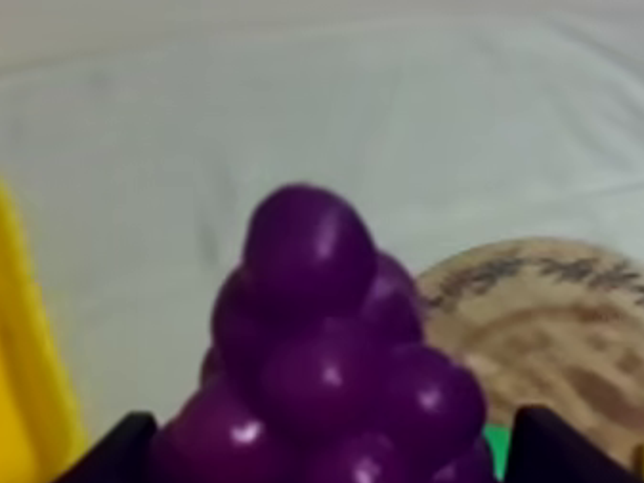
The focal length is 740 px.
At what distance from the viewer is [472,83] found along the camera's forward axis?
23.75 inches

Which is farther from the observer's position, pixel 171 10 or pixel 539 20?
pixel 539 20

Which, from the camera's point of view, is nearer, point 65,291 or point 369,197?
point 65,291

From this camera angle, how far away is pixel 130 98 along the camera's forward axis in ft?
1.800

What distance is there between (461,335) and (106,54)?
13.91 inches

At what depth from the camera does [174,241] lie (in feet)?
1.609

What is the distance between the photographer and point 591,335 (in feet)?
1.615

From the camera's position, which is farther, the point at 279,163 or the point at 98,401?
the point at 279,163

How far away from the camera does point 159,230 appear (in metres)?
0.494

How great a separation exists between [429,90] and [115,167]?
0.256m

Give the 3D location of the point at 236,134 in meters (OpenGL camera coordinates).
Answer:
(-0.063, 0.079, -0.543)

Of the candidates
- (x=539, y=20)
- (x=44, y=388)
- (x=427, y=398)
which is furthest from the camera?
(x=539, y=20)

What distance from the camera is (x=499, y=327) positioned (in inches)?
19.06

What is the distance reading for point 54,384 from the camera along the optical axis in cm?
32.0

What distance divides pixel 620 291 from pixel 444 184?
0.152m

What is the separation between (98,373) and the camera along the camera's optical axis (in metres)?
0.436

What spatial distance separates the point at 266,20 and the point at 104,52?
137 mm

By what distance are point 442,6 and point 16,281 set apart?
1.475 feet

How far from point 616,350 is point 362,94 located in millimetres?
275

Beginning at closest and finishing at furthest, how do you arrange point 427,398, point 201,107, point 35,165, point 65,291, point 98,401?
point 427,398, point 98,401, point 65,291, point 35,165, point 201,107

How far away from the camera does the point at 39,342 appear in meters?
0.330

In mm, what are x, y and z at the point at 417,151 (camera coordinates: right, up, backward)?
(72, 68, -557)

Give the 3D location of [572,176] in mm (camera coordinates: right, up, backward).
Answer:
(199, 53, -566)
